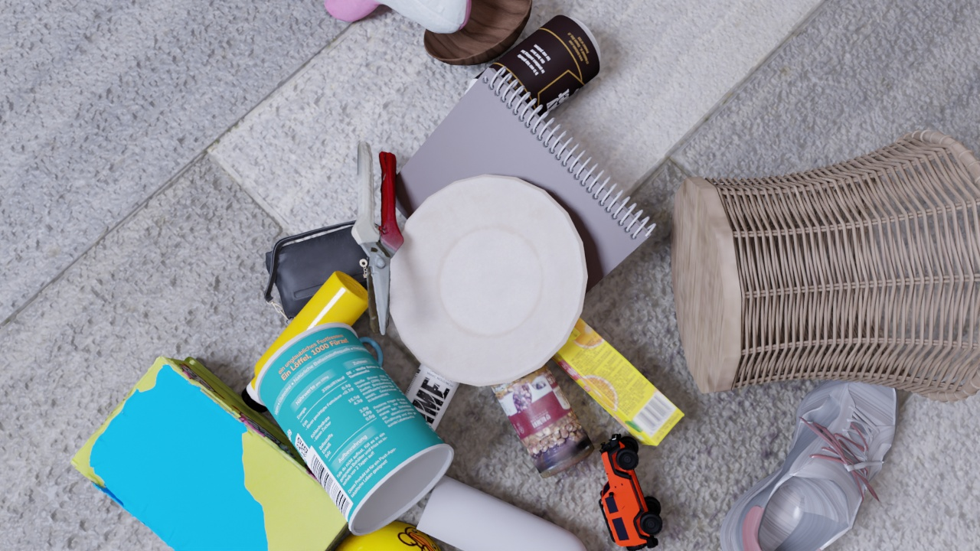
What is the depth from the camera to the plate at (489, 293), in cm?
63.5
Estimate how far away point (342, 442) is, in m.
0.53
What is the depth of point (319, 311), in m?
0.61
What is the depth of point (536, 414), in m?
0.62
